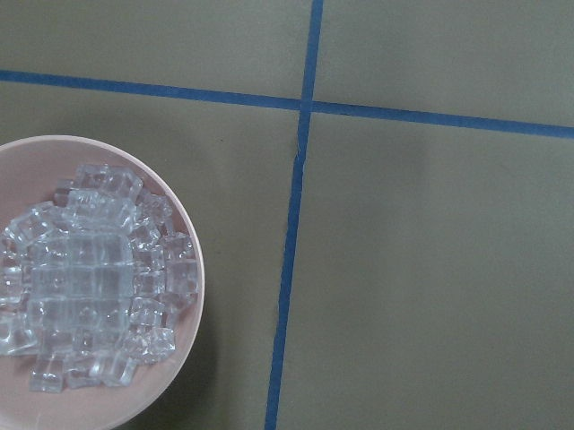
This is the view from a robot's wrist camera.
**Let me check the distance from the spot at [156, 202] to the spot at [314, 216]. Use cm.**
13.4 centimeters

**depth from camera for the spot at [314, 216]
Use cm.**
36.8 centimeters

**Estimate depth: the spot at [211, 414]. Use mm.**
363 millimeters

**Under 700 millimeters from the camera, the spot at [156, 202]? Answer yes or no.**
Yes

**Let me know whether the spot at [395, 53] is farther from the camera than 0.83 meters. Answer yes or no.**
No

